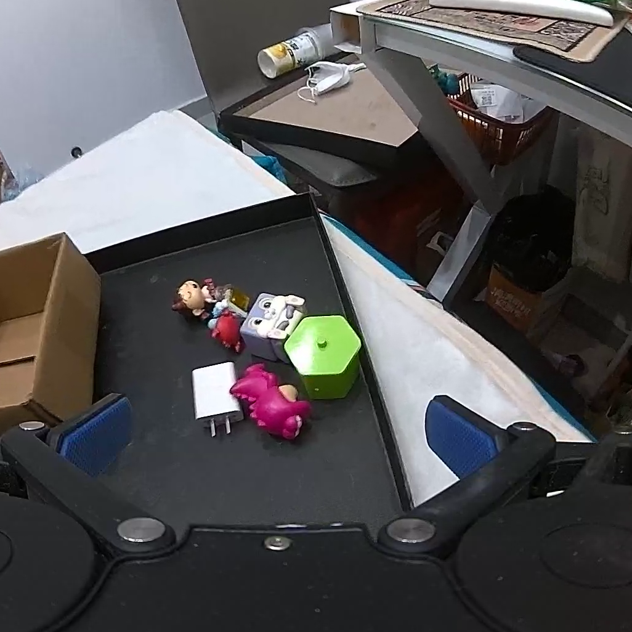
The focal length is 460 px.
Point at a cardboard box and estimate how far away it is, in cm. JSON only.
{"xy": [13, 340], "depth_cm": 45.1}
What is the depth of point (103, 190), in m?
0.654
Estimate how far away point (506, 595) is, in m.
0.040
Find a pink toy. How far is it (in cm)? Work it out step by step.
Position in the image: (276, 409)
Opposite edges: (256, 422), (283, 385)
Apparent size = √((283 - 256)² + (422 - 385)²) = 46 px
True size ≈ 3.5 cm
Distance from the camera = focal length × true size / apparent size = 460 × 3.5 / 46 = 35.0 cm
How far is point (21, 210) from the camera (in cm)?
68.1
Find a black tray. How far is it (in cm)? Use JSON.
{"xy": [342, 471], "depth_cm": 31.7}
